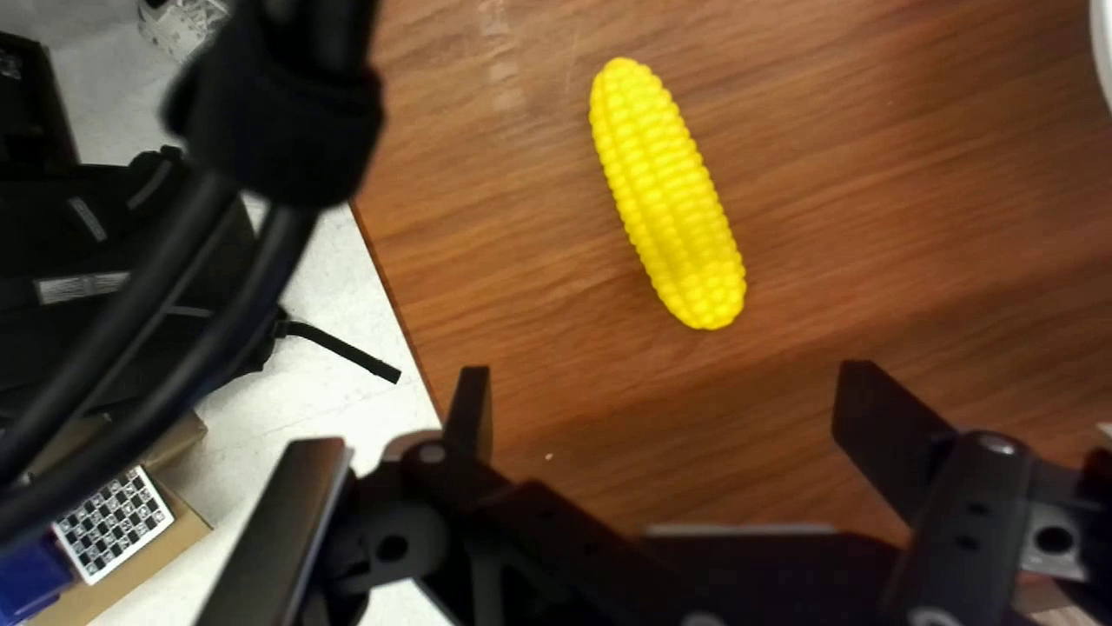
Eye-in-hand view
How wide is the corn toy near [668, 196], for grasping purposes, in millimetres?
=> About 30 millimetres
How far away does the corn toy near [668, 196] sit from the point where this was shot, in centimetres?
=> About 19.9 centimetres
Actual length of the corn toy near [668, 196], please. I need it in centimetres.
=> About 9.3 centimetres
